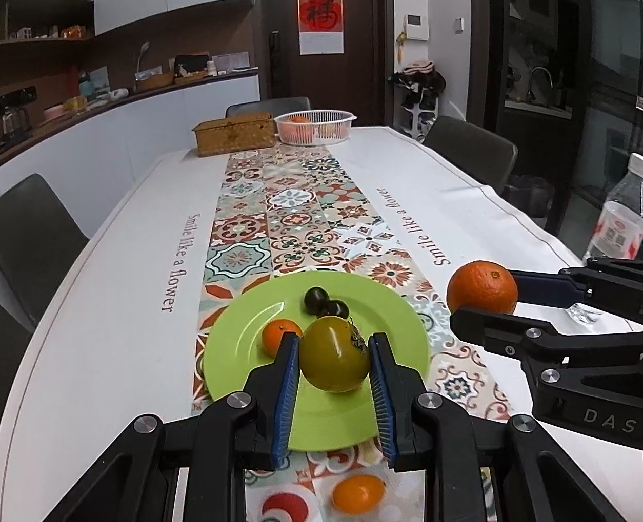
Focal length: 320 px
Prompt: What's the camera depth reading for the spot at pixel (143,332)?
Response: About 33.6 centimeters.

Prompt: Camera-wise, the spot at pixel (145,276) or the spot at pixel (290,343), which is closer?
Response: The spot at pixel (290,343).

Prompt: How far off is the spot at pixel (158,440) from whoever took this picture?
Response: About 6.2 centimeters.

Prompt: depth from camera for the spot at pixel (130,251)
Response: About 48.8 centimeters.

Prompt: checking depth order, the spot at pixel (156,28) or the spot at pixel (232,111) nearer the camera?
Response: The spot at pixel (232,111).

